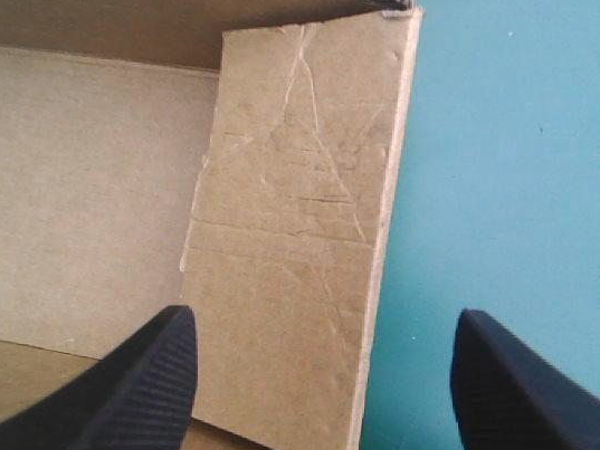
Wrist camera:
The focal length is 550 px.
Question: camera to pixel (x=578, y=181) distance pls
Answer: Approx. 29.3 centimeters.

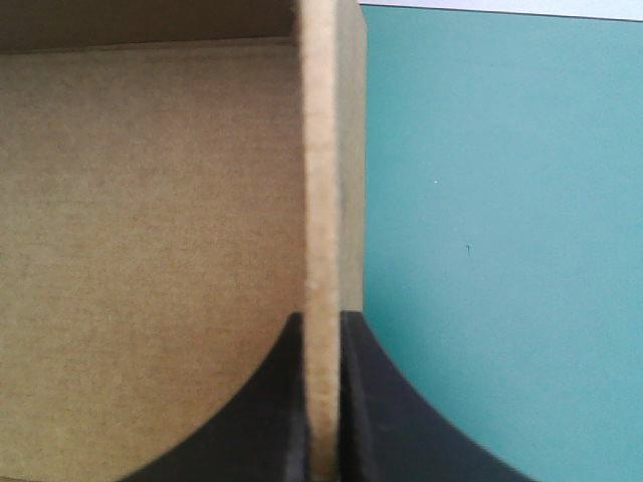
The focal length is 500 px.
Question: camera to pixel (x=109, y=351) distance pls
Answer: Approx. 18.2 centimeters.

